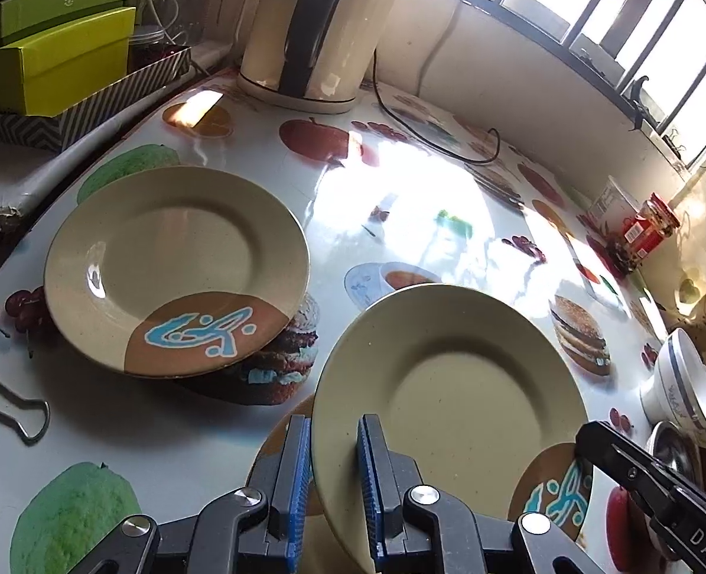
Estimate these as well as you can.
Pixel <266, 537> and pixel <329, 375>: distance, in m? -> 0.066m
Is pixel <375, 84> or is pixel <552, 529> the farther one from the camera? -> pixel <375, 84>
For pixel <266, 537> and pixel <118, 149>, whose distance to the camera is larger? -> pixel <118, 149>
